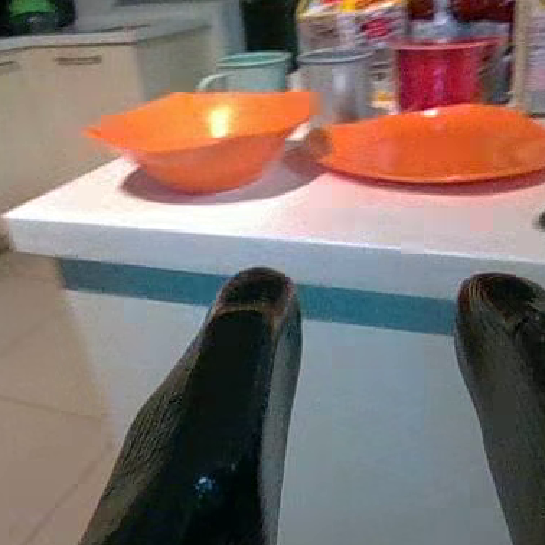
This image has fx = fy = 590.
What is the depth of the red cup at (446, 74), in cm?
64.0
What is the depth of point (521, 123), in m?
0.555
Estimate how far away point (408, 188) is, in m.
0.454
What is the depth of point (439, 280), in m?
0.358
